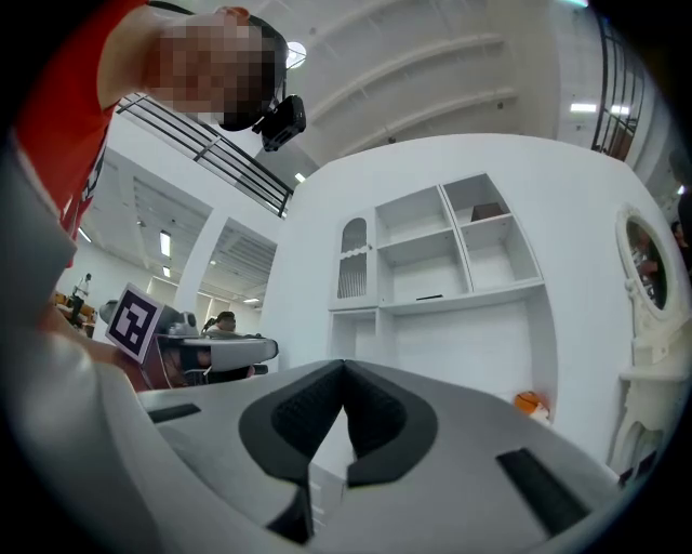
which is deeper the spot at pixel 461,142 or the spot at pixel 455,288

spot at pixel 461,142

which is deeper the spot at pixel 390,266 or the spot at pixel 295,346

spot at pixel 295,346

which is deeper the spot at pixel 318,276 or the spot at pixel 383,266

spot at pixel 318,276

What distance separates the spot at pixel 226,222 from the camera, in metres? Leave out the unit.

1.58

